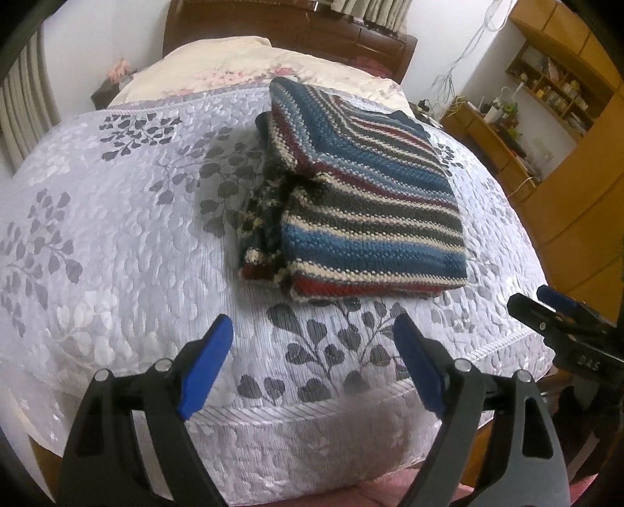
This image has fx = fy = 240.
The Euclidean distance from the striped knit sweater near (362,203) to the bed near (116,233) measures 284 millimetres.
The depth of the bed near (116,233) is 218 millimetres.
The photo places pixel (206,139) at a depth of 304 millimetres.
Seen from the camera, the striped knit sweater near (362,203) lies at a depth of 210 millimetres.
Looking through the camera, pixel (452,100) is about 1643 millimetres away.
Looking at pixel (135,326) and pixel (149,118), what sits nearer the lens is pixel (135,326).
